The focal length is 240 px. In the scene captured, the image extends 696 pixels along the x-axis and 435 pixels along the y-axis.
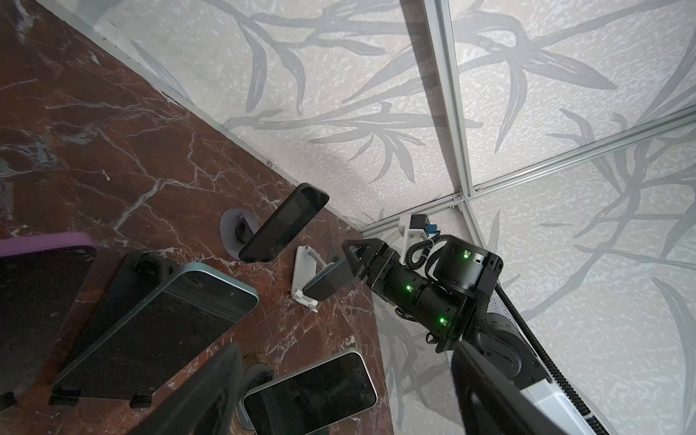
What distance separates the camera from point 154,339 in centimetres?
18.8

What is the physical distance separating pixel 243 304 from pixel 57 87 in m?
0.29

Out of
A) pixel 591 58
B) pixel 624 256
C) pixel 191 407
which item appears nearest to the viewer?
pixel 191 407

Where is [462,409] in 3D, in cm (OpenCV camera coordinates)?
(4.1, 6.3, 8.6)

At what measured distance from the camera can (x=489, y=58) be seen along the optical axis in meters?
0.44

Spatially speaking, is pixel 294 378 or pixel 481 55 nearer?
pixel 294 378

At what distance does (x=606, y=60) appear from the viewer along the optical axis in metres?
0.47

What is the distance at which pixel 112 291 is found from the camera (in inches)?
9.33

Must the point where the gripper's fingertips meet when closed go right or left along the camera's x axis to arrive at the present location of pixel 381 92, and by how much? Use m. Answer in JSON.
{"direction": "right", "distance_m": 0.066}

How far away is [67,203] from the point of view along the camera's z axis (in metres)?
0.23

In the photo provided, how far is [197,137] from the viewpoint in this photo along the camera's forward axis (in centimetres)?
38.7

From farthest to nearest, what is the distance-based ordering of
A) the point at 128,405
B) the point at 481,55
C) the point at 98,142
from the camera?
the point at 481,55 → the point at 98,142 → the point at 128,405

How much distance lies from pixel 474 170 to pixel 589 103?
0.886 feet

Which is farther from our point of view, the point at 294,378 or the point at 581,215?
the point at 581,215

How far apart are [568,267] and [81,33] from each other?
3.345 ft

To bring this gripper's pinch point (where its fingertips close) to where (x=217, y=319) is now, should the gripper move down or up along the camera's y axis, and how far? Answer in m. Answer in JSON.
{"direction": "down", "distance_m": 0.029}

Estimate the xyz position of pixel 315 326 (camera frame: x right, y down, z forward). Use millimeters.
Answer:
(-64, 212, 508)

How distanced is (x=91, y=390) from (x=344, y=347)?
0.46 meters

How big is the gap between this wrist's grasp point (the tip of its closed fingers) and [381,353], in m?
0.80

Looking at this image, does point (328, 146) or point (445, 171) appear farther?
point (445, 171)

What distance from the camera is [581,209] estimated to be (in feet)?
2.19

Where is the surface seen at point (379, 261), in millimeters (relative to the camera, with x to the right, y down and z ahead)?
(49, 63, 367)

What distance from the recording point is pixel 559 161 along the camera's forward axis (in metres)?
0.71

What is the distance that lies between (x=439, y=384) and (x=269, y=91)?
81.5cm

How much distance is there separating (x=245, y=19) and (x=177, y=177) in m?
0.23

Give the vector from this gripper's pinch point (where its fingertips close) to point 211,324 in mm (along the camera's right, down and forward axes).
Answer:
(-112, 33, 109)

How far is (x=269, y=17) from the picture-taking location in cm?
34.1
